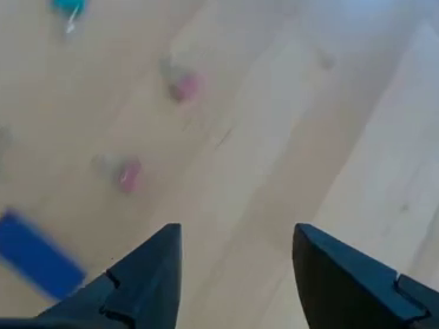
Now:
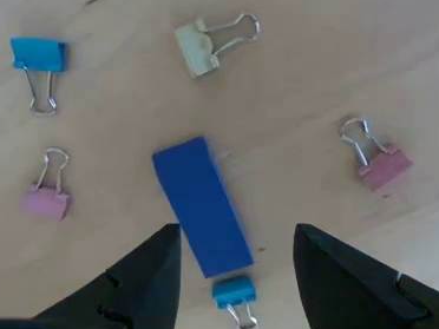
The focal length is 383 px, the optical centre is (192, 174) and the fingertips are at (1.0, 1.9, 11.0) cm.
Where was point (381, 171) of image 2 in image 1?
[131, 176]
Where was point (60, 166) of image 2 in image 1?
out of view
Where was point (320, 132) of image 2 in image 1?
[84, 171]
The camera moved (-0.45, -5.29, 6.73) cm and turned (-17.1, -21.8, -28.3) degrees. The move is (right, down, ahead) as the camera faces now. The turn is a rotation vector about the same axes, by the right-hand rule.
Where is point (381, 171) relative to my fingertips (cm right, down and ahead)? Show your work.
Same point in image 1: (131, 176)
Lens distortion: small
With the camera's turn undone = (131, 176) rotated by (17.1, 21.8, 28.3) degrees = (311, 67)
Shift in y = 67 - 171 = -104 px
Pixels from centre = 67 - 174 = -107 px
Depth = (focal length · move down - pixels from centre · move ahead) / shift = (383 · (-5.29) - (-107) · 6.73) / (-104) = (-2026.07 - (-720.11)) / (-104) = -1305.96 / (-104) = 12.6 cm
Right of the camera = (x - centre x) · depth / focal length = (381 - 192) · 12.6 / 383 = 6.2 cm
Down from the camera = (y - centre y) · depth / focal length = (171 - 174) · 12.6 / 383 = -0.1 cm
Offset = (right, down, depth) - fingertips = (6.2, -0.1, 12.6) - (1.0, 1.9, 11.0) = (5.2, -2.0, 1.6) cm
Would closing now pinch that exact spot? no
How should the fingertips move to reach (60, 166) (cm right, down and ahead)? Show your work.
Same point in image 1: out of view, so can't triangulate
Estimated depth ≈ 13.4 cm
Right of the camera = (x - centre x) · depth / focal length = (60 - 192) · 13.4 / 383 = -4.6 cm
Down from the camera = (y - centre y) · depth / focal length = (166 - 174) · 13.4 / 383 = -0.3 cm
Offset = (right, down, depth) - fingertips = (-4.6, -0.3, 13.4) - (1.0, 1.9, 11.0) = (-5.6, -2.2, 2.4) cm
Would closing now pinch that exact spot? no
